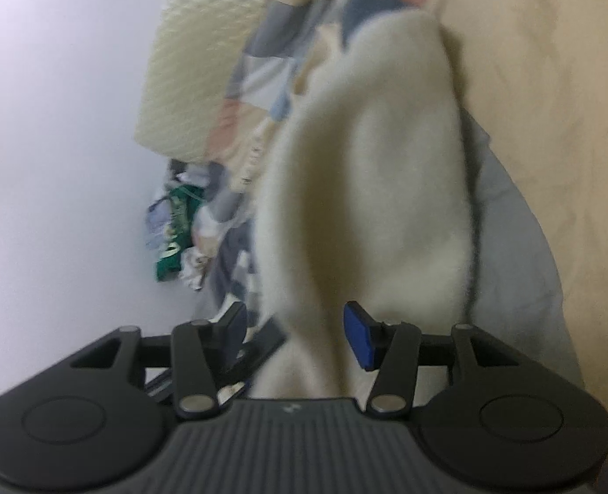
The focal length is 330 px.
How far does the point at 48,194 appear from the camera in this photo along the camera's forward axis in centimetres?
137.0

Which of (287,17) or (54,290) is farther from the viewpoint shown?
(54,290)

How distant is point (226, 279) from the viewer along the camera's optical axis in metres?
0.78

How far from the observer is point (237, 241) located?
794 mm

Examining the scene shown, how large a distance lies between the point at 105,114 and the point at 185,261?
81.3cm

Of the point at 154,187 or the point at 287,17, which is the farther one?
the point at 154,187

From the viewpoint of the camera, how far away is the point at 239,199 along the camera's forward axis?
912 millimetres

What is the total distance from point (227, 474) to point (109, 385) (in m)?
0.03

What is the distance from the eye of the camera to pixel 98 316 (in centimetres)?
128.6

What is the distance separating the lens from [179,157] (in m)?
1.36

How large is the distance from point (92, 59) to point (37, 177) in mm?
774

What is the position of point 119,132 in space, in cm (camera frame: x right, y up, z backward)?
(-89.1, 54.6, -132.7)

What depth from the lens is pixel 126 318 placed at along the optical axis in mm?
1348

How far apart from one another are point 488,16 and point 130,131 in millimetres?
1550

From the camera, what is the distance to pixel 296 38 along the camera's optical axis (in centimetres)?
64.2

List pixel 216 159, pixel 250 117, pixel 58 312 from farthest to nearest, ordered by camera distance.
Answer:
pixel 58 312 > pixel 216 159 > pixel 250 117

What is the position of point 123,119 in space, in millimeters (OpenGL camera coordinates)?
(-842, 590, -1281)

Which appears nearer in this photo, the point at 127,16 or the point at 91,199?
the point at 127,16

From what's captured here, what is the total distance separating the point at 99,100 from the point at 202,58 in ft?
1.98

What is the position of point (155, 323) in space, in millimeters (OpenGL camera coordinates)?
(-698, -367, -1406)

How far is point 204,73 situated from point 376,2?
1.03 meters

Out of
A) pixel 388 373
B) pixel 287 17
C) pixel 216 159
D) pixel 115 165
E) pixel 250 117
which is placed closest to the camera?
pixel 388 373

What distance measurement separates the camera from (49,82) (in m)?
1.07
